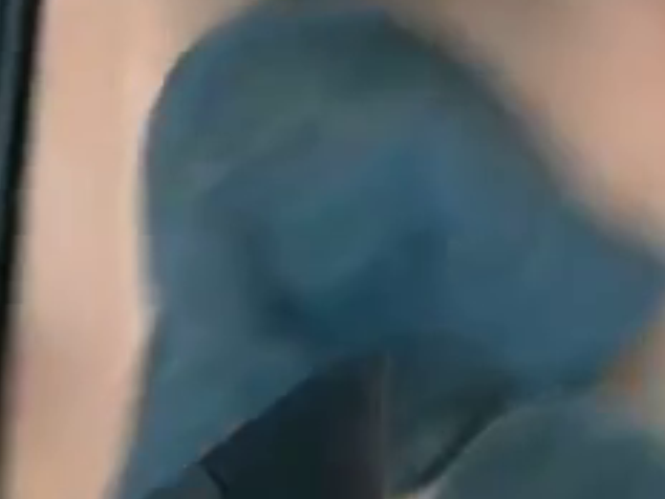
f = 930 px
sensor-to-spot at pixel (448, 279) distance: 11.5 inches
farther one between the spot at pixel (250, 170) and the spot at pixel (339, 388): The spot at pixel (250, 170)
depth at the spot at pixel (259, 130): 12.5 inches
